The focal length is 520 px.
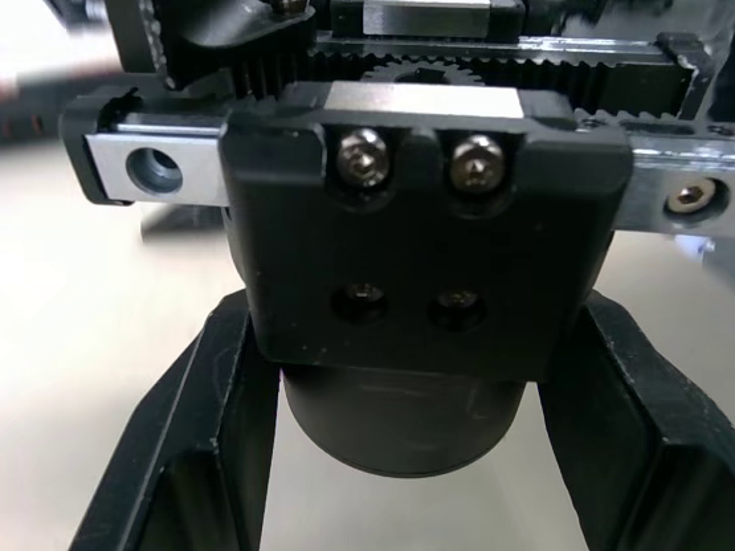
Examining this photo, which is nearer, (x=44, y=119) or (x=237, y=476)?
(x=237, y=476)

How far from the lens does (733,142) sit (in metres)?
0.061

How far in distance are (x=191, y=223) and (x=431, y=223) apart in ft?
0.632

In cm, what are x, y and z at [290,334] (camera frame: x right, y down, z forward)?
(-1.0, 0.7, 6.5)

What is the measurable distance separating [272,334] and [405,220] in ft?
0.076

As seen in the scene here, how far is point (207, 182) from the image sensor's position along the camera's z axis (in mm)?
60

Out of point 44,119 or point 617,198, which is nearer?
point 617,198

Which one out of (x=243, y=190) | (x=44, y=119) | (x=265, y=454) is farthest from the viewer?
(x=44, y=119)

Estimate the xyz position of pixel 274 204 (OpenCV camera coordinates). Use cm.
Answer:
(-1.0, -0.7, 5.5)

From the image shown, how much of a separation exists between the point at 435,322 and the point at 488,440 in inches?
1.45

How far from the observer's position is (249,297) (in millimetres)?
64

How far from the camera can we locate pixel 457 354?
0.066 m

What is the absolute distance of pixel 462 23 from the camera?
0.071 m

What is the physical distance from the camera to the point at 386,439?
0.276ft

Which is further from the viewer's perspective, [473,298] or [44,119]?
[44,119]

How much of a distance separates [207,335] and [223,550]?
0.026m

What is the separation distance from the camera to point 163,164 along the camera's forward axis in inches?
2.44

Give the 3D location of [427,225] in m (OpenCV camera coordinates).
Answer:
(0.006, -0.005, 0.055)

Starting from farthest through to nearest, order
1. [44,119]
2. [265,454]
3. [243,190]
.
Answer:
[44,119]
[265,454]
[243,190]

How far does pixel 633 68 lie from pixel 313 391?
0.209 ft

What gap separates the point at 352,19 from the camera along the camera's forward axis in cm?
7.3

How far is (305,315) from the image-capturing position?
63 millimetres
